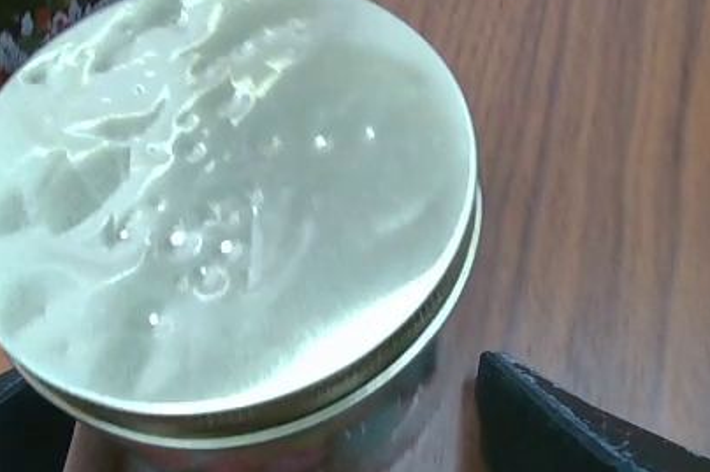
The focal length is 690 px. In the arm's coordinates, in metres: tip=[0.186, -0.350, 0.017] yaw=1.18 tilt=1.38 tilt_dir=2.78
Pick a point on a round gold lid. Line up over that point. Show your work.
Round gold lid: at (213, 195)
Where the gripper would land: (279, 371)
Error right in the picture ≈ 0.002 m
Error up in the picture ≈ 0.004 m
Picture right, in the arm's axes = (cos(yaw), sin(yaw)) = (cos(1.18), sin(1.18)) = (0.381, 0.925)
Picture up, in the arm's axes = (-sin(yaw), cos(yaw)) = (-0.925, 0.381)
Move = error right × picture right + error up × picture up = 0.002 × (0.381, 0.925) + 0.004 × (-0.925, 0.381) = (-0.003, 0.003) m
Goal = tip + move = (0.186, -0.350) + (-0.003, 0.003) = (0.183, -0.347) m
Length of the move = √((-0.003)² + 0.003²) = 0.004 m
Lined up before moving (within 0.02 m)? 0.004 < 0.02, so yes
